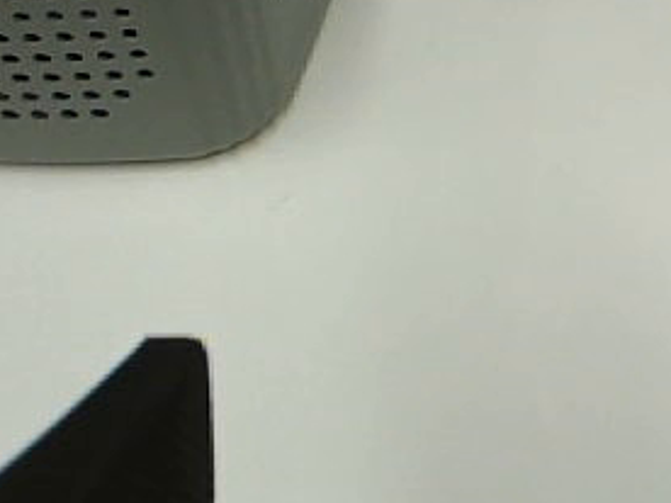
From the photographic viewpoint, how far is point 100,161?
45.4 centimetres

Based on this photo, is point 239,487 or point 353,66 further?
point 353,66

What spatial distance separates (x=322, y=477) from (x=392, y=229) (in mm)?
93

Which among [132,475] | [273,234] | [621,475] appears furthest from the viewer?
[273,234]

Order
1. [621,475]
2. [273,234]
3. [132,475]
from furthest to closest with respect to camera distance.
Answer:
1. [273,234]
2. [621,475]
3. [132,475]

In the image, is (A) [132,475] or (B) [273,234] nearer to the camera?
(A) [132,475]

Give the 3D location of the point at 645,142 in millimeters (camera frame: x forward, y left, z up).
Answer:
(440, -116, 40)

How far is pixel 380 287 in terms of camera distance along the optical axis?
1.377 feet

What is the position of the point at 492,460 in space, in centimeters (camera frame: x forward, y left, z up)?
(38.2, -4.9, -6.5)

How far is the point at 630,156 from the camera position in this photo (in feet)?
1.436

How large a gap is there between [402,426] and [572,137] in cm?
13.0

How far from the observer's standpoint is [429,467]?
1.257 feet

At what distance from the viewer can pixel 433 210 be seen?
43.4cm

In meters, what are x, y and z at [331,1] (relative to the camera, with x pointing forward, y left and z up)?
(0.497, 0.002, 0.105)

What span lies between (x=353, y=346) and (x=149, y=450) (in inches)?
12.13

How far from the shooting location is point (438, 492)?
1.243ft

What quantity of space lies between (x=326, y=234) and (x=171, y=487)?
0.326m

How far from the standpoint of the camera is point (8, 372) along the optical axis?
1.378ft

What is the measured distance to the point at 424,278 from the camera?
420 mm

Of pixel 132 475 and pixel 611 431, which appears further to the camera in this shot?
pixel 611 431

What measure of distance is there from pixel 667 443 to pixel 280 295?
13.8 centimetres

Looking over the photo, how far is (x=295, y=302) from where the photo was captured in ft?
1.381

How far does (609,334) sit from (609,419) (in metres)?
0.030
